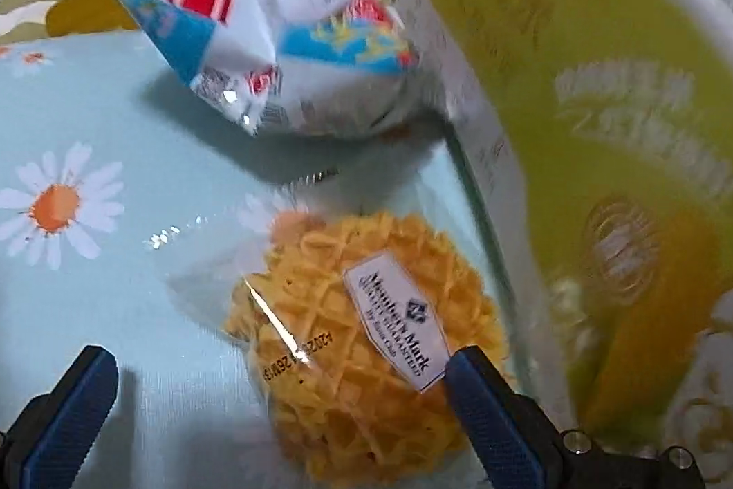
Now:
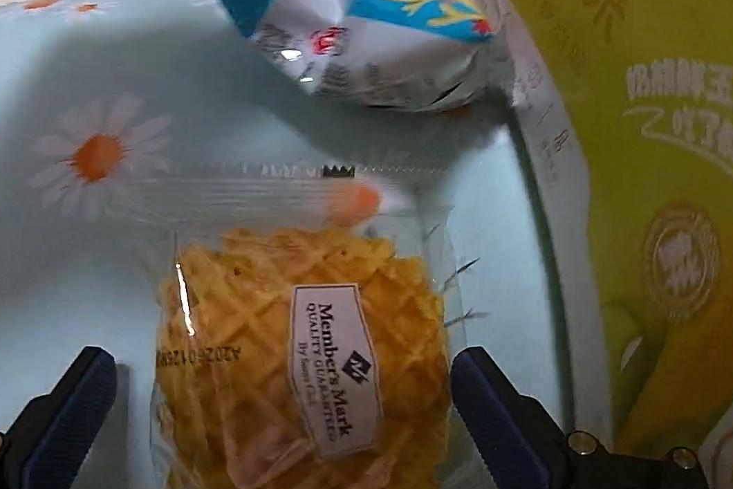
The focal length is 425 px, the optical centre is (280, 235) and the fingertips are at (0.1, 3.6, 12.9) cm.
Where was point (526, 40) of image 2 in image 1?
[457, 55]
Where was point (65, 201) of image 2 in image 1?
[29, 252]
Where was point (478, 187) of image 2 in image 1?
[422, 202]
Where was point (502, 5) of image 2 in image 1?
[432, 23]
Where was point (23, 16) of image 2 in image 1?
out of view
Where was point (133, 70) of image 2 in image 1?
[81, 119]
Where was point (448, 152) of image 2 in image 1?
[389, 172]
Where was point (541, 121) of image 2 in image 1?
[477, 132]
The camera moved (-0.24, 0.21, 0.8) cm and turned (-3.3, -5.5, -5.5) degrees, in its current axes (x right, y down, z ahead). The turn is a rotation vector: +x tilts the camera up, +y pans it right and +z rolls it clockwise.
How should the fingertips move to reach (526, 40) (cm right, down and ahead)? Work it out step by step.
Match in image 1: (457, 55)
Lens distortion: too large to triangulate
Depth by eye ~ 14.3 cm
Right of the camera ~ 10.4 cm
Down from the camera ~ -8.2 cm
From the fingertips = (right, down, depth) - fingertips = (10.4, -8.2, 14.3) - (0.1, 3.6, 12.9) = (10.3, -11.8, 1.4) cm
Between the fingers? no
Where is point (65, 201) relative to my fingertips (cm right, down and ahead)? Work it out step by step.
Match in image 1: (29, 252)
Lens distortion: too large to triangulate
Depth by eye ~ 14.2 cm
Right of the camera ~ -7.9 cm
Down from the camera ~ -1.3 cm
From the fingertips = (right, down, depth) - fingertips = (-7.9, -1.3, 14.2) - (0.1, 3.6, 12.9) = (-8.0, -4.9, 1.3) cm
Between the fingers? no
